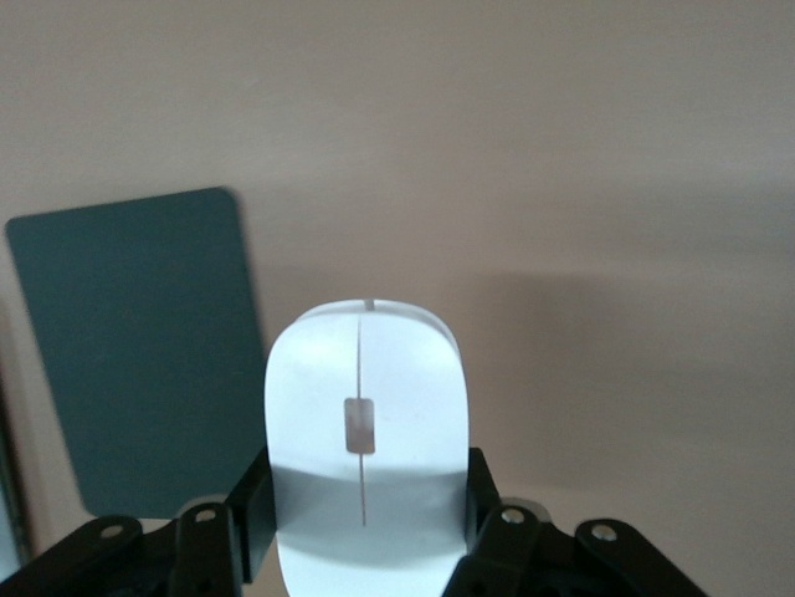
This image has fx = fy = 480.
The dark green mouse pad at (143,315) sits 285 millimetres from the camera.
